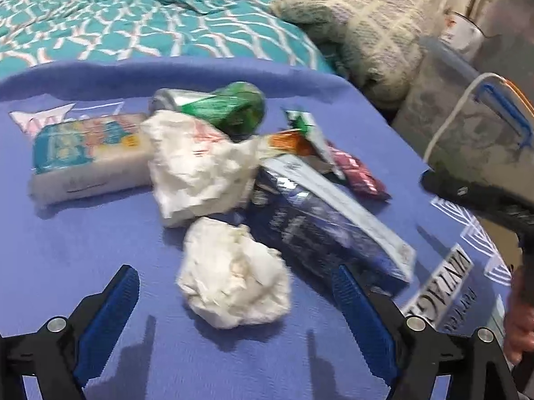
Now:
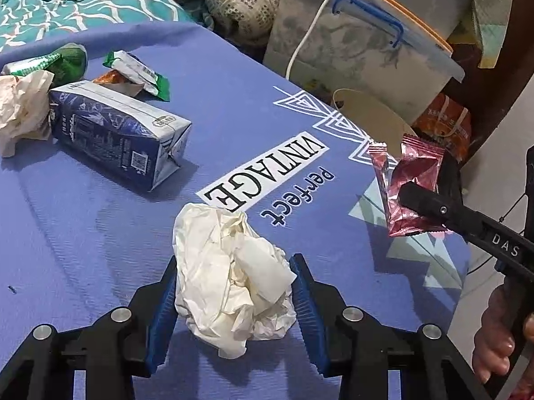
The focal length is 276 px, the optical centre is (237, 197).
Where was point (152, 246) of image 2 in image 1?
[363, 378]
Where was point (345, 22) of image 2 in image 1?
[480, 111]
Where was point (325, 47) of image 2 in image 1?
[457, 132]
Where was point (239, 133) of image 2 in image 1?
[416, 243]
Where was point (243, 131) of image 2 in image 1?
[418, 240]
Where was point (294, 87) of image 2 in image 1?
hidden
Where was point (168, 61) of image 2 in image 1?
[331, 126]
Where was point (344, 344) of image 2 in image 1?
on the gripper
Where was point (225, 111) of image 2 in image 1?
[400, 211]
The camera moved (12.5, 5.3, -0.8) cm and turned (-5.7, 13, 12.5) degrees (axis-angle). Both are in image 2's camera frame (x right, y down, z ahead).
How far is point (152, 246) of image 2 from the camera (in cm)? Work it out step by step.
Same point in image 1: (363, 378)
Lens distortion: too large to triangulate
Estimated depth ≈ 17.1 cm
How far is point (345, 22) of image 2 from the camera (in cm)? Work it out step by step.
Same point in image 1: (480, 111)
Lens distortion: too large to triangulate
Estimated depth ≈ 45.4 cm
